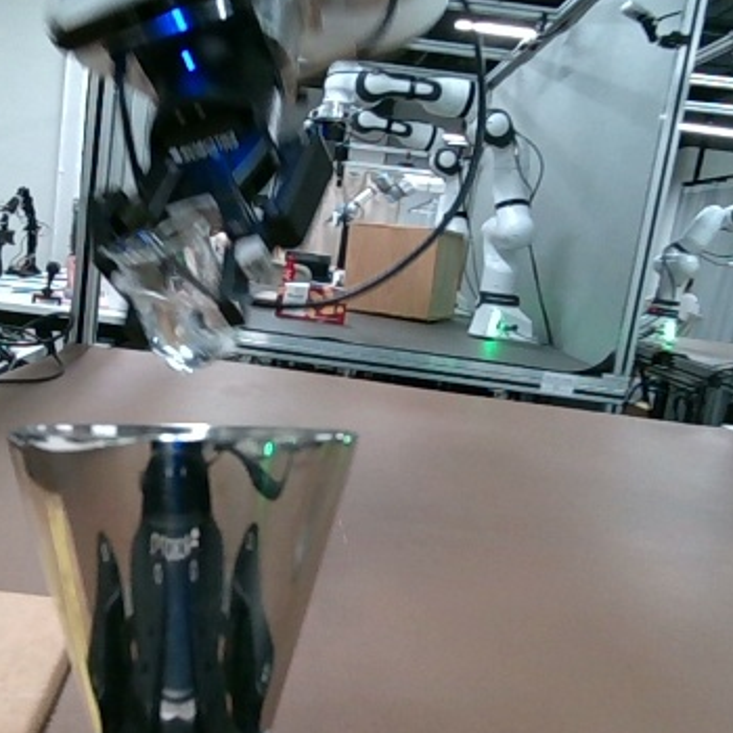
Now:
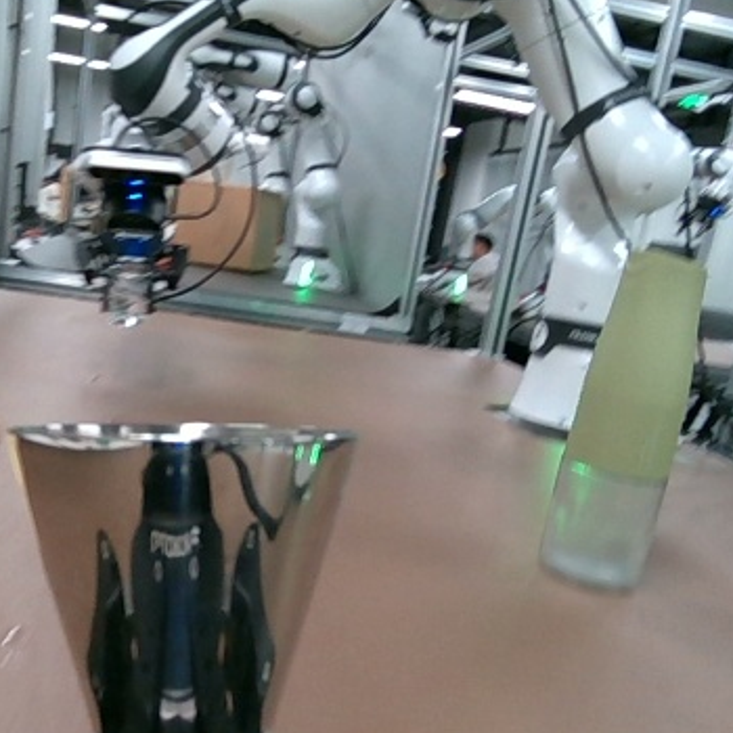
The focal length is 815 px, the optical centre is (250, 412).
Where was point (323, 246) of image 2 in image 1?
[513, 292]
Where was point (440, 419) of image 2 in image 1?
out of view
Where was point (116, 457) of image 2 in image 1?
moved
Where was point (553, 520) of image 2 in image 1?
out of view
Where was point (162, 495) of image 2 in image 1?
moved
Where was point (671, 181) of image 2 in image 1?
out of view
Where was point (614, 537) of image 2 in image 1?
out of view
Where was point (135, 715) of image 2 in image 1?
on the gripper
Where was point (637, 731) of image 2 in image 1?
out of view
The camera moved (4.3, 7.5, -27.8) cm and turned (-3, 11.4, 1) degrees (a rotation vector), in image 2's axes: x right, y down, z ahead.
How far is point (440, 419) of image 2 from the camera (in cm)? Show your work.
In image 1: out of view, so can't triangulate
Estimated depth ≈ 106.1 cm
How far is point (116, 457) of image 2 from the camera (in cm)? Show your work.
In image 1: it moved, so can't triangulate
Estimated depth ≈ 9.8 cm
